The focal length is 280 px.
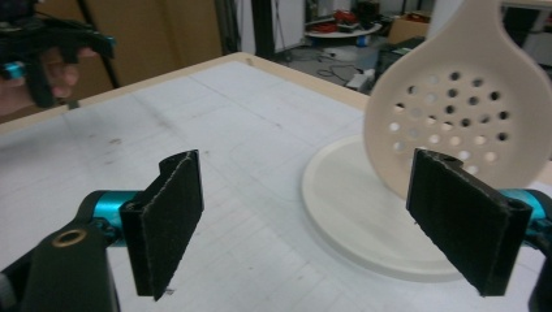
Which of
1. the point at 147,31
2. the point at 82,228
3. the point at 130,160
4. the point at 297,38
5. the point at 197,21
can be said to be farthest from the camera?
the point at 297,38

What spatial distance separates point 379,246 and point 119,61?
1856 millimetres

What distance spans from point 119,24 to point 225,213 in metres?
1.727

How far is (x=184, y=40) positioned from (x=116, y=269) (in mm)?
1898

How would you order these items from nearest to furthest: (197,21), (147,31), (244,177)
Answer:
(244,177) < (147,31) < (197,21)

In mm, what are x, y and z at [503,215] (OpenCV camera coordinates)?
(52, 14, 64)

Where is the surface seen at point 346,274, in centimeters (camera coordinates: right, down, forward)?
(6.1, 10.2, 24.0)

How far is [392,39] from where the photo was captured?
8.162ft

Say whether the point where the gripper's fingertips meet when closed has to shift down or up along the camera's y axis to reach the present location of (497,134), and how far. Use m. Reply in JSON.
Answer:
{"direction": "up", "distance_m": 0.022}

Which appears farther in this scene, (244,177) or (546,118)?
(244,177)

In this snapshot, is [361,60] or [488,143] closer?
[488,143]

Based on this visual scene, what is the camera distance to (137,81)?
70.11 inches

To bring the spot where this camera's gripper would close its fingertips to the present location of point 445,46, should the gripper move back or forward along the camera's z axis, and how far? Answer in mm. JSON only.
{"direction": "forward", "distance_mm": 89}

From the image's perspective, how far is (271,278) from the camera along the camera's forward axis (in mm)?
242

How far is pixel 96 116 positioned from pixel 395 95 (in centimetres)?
50.8

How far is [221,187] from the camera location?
1.108ft

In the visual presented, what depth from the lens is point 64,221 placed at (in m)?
0.309

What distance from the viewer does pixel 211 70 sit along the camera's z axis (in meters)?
0.654

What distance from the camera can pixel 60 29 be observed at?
1.195 feet

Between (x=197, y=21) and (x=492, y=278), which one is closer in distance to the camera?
(x=492, y=278)

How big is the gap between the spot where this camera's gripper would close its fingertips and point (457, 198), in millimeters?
54

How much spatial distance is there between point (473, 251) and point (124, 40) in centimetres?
195.0

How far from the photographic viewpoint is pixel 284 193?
1.063ft

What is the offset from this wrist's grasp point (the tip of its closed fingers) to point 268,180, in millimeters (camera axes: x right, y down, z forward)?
(-17, 23, 231)

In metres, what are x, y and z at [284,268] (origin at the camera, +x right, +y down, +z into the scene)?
(0.008, 0.099, 0.249)

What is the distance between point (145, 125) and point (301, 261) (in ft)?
1.169

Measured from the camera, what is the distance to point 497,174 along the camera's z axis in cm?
20.4
